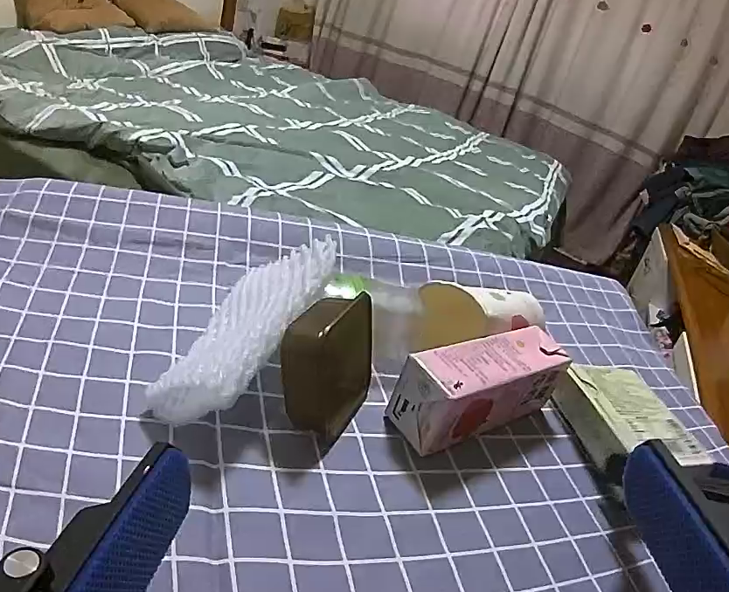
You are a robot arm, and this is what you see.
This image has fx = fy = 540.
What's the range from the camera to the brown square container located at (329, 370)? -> Roughly 10.7 in.
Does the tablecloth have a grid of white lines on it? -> Yes, the tablecloth has a grid of white lines.
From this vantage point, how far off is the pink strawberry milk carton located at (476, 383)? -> Roughly 11.2 in.
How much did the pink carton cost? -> The photo doesn't show what the pink carton cost, so I can't tell.
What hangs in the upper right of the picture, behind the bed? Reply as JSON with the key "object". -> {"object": "curtain"}
